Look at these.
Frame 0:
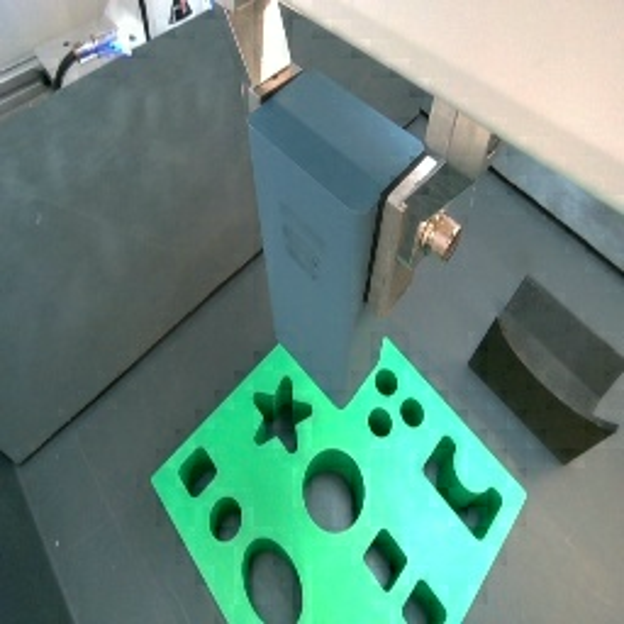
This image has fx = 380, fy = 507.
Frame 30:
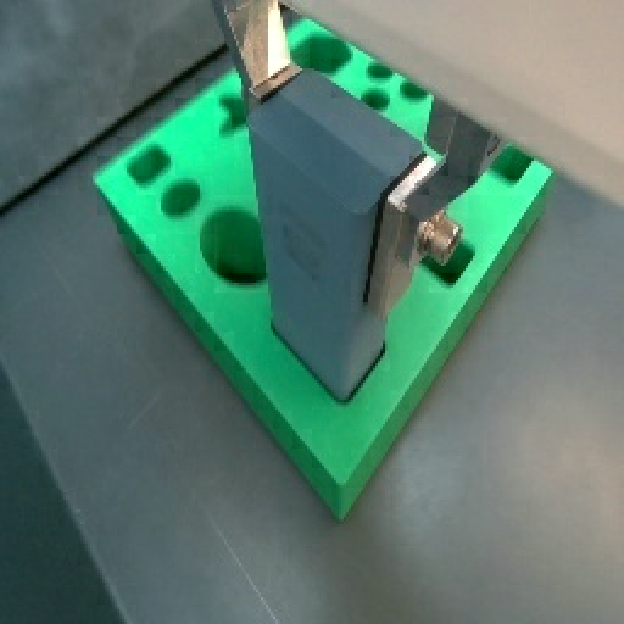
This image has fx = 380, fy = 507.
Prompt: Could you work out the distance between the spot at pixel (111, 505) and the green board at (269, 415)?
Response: 10.1 cm

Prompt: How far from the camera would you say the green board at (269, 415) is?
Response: 19.8 cm

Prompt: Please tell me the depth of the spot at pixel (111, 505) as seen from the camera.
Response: 21.3 cm

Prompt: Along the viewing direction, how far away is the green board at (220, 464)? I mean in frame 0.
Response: 32.8 cm

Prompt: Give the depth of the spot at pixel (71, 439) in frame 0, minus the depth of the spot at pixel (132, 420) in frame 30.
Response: 14.9 cm

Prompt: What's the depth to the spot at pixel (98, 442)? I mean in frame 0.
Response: 38.4 cm

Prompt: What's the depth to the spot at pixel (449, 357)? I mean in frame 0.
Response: 43.3 cm

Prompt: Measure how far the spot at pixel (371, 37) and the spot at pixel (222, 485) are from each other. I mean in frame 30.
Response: 18.9 cm

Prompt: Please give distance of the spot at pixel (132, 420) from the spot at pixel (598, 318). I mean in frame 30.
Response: 29.9 cm

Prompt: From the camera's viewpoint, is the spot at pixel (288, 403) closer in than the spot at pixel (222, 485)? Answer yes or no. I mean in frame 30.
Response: Yes

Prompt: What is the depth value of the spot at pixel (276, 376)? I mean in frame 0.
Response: 36.4 cm

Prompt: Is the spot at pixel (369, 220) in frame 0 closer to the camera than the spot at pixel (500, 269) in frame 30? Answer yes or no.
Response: Yes

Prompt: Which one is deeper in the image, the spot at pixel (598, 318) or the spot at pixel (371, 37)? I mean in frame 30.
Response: The spot at pixel (598, 318)

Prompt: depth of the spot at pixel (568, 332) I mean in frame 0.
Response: 41.2 cm

